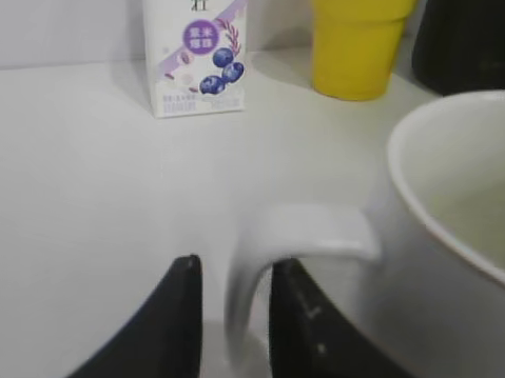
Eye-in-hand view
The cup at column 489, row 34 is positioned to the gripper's right.
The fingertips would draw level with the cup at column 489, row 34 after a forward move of 20.5 cm.
